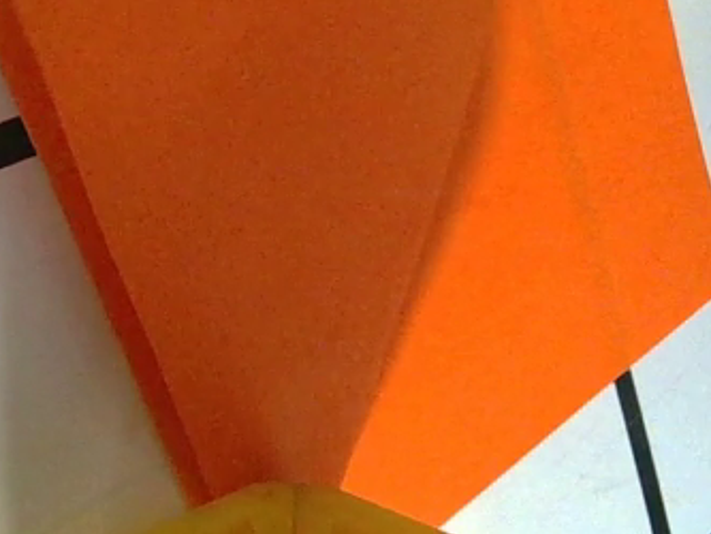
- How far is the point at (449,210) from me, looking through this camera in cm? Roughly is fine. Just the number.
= 11
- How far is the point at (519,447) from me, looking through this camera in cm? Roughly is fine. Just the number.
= 12
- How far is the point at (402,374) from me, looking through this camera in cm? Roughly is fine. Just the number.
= 10
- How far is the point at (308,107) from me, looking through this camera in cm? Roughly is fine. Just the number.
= 9
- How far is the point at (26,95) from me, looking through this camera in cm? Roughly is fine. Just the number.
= 8
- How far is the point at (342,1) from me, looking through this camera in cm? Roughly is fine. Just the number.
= 9
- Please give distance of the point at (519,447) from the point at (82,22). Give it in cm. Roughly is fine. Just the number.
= 8
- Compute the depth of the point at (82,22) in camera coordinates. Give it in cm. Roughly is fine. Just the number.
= 8
